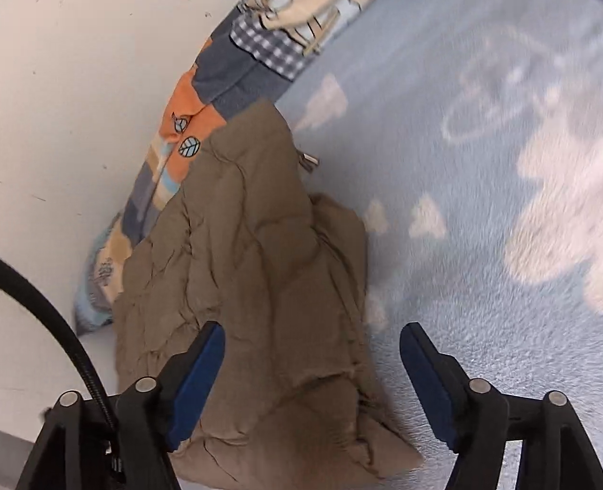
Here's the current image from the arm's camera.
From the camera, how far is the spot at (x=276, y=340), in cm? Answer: Somewhere near 17.1 centimetres.
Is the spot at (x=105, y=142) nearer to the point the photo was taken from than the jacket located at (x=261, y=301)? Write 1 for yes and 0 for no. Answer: 0
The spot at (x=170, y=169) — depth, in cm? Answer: I'd say 52.7 centimetres.
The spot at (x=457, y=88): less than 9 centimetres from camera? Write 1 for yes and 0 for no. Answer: 0
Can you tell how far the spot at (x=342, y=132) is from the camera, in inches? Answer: I'd estimate 10.0 inches.
